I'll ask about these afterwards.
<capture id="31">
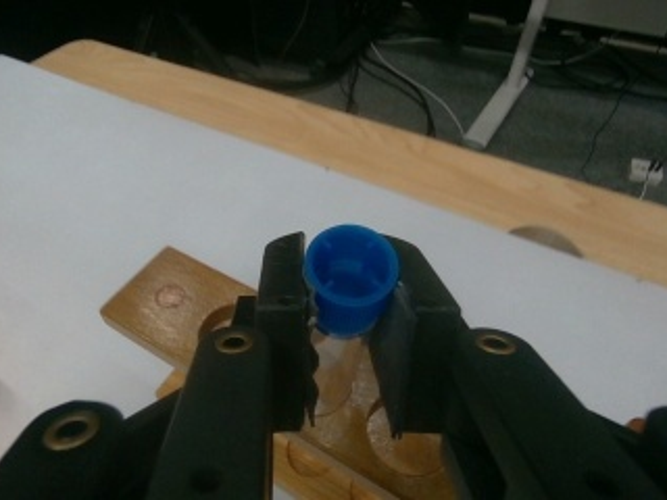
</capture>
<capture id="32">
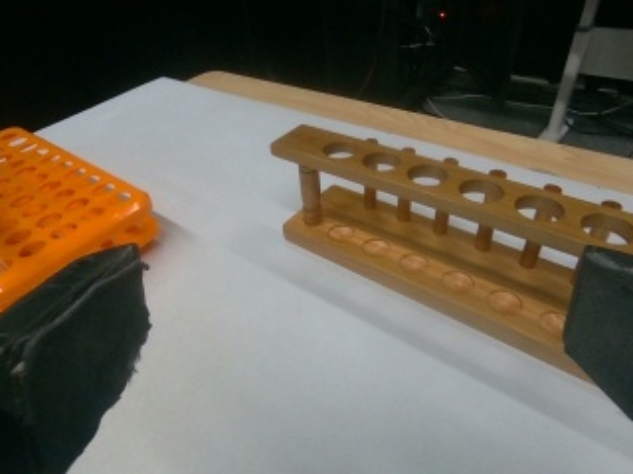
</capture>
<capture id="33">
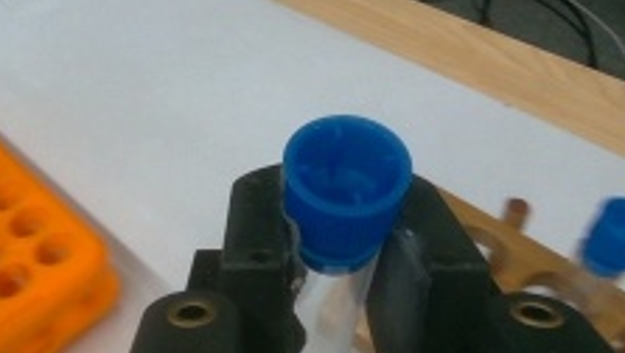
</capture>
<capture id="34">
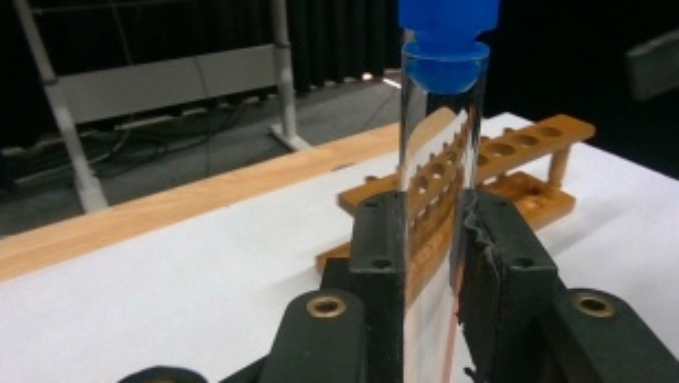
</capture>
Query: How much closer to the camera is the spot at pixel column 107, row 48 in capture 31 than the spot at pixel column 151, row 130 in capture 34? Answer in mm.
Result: 1641
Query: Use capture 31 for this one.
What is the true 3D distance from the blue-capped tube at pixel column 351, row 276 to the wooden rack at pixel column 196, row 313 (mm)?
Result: 77
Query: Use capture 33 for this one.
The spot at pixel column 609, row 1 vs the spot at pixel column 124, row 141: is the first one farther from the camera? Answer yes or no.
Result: yes
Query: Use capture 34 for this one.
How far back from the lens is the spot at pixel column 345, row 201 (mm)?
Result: 300
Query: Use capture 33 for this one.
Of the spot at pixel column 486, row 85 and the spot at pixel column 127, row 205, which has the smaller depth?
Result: spot at pixel column 127, row 205
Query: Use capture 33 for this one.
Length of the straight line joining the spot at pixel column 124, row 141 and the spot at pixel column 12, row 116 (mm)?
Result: 85
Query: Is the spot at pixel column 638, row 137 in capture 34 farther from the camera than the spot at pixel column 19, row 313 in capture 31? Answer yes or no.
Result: yes
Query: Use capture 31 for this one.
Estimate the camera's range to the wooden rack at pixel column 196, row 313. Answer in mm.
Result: 146
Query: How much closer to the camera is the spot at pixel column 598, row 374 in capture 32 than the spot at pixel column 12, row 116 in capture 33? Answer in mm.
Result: 309
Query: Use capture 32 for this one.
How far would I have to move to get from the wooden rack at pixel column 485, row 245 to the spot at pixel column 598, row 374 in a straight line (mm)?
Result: 219
